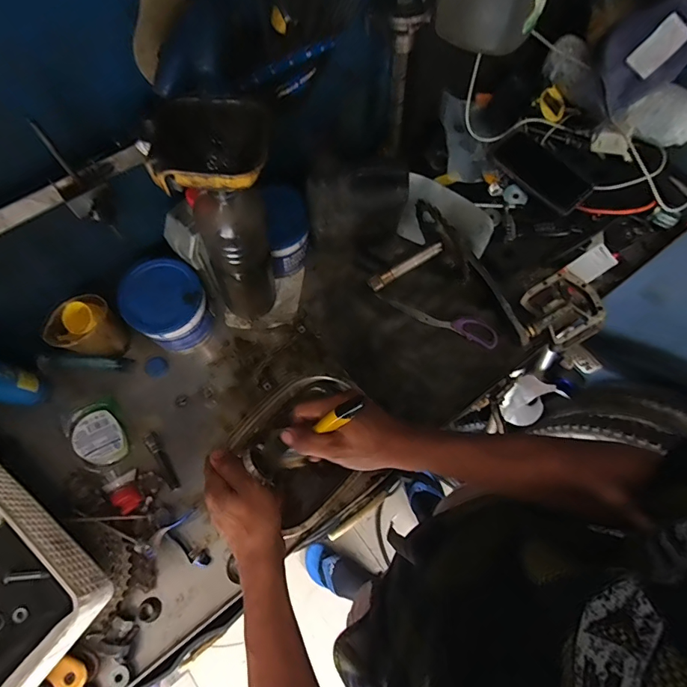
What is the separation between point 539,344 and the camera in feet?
2.02

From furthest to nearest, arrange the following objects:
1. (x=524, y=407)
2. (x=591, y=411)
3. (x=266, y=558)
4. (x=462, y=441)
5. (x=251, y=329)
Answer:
(x=524, y=407), (x=591, y=411), (x=251, y=329), (x=462, y=441), (x=266, y=558)

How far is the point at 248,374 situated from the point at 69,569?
29.8cm

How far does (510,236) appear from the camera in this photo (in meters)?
0.63

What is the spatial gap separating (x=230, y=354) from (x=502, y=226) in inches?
17.71

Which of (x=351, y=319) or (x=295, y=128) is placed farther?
(x=351, y=319)

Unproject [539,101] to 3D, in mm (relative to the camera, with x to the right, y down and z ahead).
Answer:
(319, -395, 685)

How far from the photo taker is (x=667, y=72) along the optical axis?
633mm

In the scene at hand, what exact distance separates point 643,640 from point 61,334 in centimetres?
63.5

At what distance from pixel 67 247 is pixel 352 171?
0.35m

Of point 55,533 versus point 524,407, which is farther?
point 524,407

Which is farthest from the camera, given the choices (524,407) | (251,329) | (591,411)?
(524,407)

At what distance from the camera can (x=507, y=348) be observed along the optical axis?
62.2cm

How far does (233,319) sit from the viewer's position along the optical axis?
2.092ft

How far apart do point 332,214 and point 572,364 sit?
97.8 centimetres

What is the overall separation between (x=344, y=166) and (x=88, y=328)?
1.234 feet

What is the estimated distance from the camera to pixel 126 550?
51.7 centimetres

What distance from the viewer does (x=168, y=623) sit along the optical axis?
0.51 m

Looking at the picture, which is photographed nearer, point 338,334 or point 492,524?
point 492,524

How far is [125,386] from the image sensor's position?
59.6 cm

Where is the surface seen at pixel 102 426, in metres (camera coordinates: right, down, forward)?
(-0.313, 0.107, 0.544)

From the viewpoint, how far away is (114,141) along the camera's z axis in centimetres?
40.4

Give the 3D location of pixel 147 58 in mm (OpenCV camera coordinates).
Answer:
(-173, -252, 372)
